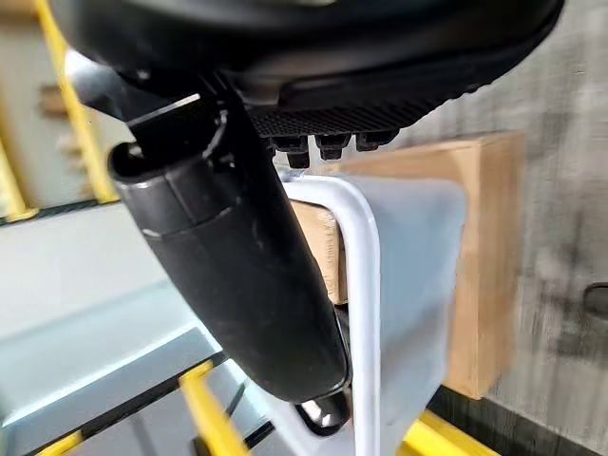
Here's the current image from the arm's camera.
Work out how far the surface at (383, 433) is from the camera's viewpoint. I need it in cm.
about 36.1 centimeters
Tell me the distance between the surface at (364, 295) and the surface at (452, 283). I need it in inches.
about 10.8 inches
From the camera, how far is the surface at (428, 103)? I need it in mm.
about 67 millimeters
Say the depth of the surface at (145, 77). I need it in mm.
about 50 millimeters
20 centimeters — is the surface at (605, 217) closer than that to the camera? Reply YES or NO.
NO
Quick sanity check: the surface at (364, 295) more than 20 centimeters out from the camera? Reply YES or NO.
YES
